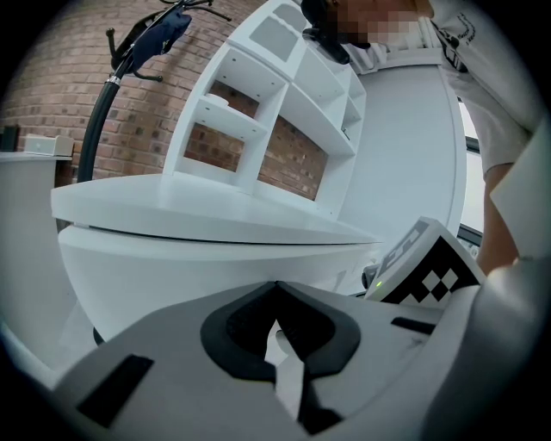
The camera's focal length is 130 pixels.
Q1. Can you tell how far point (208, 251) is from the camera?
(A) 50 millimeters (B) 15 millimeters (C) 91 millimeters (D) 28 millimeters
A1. (C) 91 millimeters

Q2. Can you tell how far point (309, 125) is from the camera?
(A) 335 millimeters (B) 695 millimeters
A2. (B) 695 millimeters

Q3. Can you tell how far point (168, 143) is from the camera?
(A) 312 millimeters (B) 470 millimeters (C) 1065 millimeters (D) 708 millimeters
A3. (B) 470 millimeters

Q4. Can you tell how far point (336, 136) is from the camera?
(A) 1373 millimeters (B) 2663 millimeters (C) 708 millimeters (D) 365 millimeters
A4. (C) 708 millimeters

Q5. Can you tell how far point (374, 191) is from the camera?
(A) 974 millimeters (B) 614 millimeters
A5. (A) 974 millimeters

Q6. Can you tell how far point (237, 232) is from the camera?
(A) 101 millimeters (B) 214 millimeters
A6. (A) 101 millimeters

